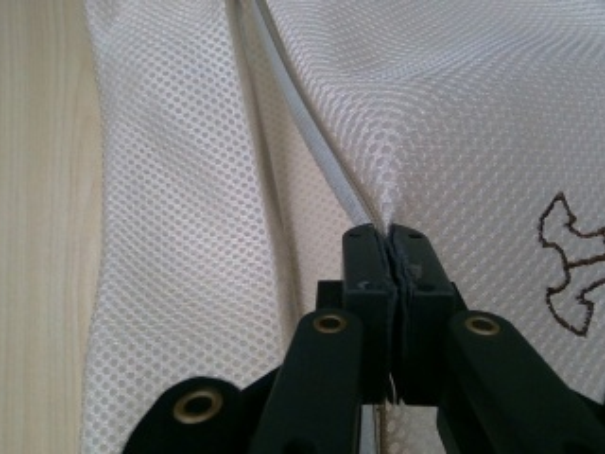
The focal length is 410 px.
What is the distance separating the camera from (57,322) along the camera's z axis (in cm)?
19.1

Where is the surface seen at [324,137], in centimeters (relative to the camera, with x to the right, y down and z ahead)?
(0.9, -3.7, 16.7)

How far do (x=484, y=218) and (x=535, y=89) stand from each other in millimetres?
69

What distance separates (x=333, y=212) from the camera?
17.5cm

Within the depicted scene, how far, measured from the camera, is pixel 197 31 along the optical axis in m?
0.195

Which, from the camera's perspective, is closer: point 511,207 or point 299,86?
point 511,207

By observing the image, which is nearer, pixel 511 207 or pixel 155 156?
pixel 511 207

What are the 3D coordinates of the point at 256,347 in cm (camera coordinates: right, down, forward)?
(-1.5, 4.0, 13.9)

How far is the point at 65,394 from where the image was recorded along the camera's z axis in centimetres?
17.9

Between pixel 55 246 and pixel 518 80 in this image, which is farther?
pixel 55 246

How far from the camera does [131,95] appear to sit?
198 mm

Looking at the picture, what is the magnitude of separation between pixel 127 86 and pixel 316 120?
9.5cm

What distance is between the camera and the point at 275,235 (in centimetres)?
17.3

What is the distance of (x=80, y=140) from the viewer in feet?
0.749

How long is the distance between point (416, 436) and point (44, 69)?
0.274 m

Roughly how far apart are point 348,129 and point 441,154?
0.037 m

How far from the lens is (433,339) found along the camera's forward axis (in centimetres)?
7.7
